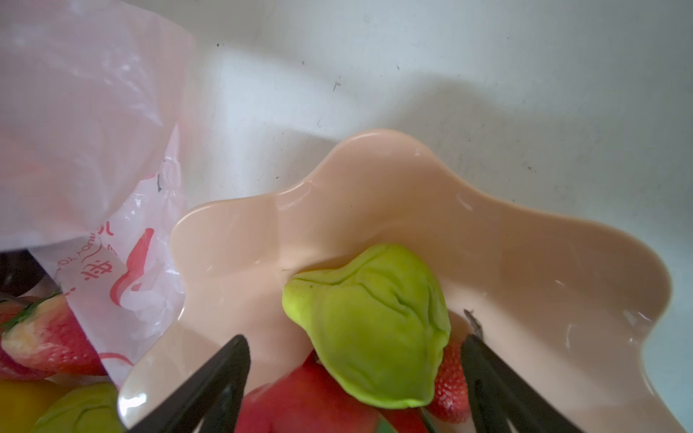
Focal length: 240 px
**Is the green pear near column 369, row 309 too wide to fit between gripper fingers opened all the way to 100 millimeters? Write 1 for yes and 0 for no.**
0

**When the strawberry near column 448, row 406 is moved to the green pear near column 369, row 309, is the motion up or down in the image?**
up

